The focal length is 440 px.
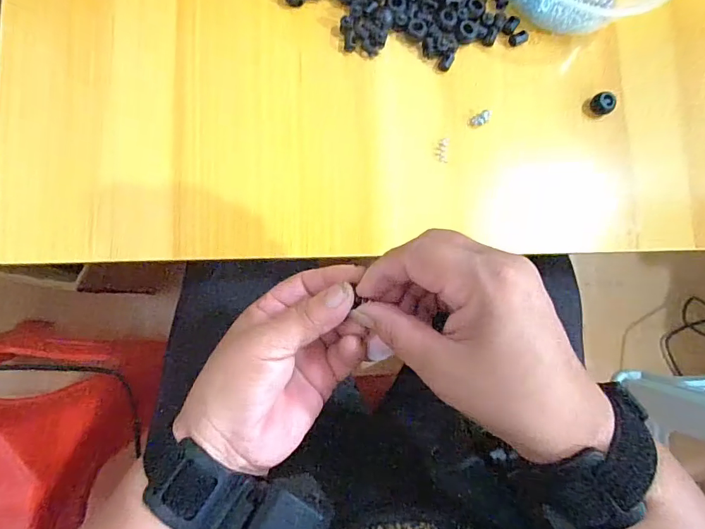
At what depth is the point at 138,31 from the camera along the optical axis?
1.083 feet

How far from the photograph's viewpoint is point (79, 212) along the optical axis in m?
0.309

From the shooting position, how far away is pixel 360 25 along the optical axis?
339 millimetres

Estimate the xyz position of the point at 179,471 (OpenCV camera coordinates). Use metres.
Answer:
(-0.088, 0.105, 0.223)

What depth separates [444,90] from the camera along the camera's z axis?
0.349 meters

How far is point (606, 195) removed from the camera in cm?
35.9

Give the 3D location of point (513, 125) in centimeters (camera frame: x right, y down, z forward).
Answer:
(13.0, -11.3, 35.6)

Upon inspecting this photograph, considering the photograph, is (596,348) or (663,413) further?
(596,348)

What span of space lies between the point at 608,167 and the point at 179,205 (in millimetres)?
346

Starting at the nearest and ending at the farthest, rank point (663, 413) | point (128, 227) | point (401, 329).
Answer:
point (401, 329)
point (128, 227)
point (663, 413)

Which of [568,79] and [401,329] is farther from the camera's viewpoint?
[568,79]

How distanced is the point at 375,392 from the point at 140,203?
0.215 metres

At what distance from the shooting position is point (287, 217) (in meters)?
0.325

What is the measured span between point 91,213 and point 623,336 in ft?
3.110

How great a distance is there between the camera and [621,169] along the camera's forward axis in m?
0.366

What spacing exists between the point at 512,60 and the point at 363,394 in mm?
291

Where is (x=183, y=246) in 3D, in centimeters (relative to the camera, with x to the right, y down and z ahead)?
(-12.4, -1.3, 31.7)

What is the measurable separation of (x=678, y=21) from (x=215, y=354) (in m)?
0.464

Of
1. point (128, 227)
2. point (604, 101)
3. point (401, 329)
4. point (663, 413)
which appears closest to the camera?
point (401, 329)

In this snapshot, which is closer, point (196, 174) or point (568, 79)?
point (196, 174)

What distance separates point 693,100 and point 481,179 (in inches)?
7.95

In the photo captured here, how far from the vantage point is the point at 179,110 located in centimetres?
32.4

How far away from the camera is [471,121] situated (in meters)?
0.348
